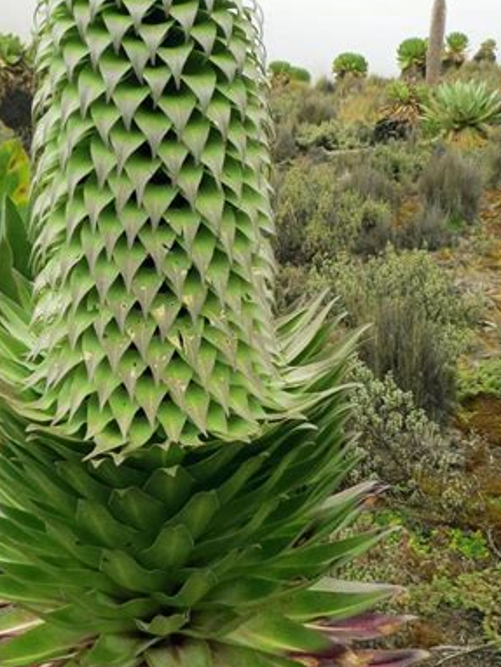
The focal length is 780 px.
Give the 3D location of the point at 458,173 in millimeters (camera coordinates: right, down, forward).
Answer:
(2502, -1936, 9534)

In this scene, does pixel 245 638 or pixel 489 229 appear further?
pixel 489 229

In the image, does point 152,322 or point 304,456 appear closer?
point 152,322

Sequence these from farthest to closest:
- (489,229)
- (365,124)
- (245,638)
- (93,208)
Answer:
(365,124) > (489,229) > (245,638) > (93,208)

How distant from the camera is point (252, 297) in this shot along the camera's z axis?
86.1 inches

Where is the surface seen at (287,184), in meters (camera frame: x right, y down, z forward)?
(0.43, -1.78, 9.29)

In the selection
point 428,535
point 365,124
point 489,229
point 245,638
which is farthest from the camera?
point 365,124

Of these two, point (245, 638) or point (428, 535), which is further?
point (428, 535)

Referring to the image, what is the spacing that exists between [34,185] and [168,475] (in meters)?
0.92

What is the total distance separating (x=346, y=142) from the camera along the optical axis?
42.7ft

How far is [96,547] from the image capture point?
83.3 inches

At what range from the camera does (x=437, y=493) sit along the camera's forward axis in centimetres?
453

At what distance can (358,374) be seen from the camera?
5.10 meters

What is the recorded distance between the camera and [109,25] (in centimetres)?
185

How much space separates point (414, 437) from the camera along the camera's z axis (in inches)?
185

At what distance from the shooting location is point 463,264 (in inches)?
310

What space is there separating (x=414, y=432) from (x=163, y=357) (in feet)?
9.76

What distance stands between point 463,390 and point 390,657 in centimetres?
341

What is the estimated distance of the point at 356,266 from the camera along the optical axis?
290 inches

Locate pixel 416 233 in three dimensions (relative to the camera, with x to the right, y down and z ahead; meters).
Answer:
(1.76, -1.08, 8.42)

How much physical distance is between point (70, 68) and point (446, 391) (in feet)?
13.1

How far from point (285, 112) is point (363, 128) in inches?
68.6

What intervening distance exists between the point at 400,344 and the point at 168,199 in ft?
12.4
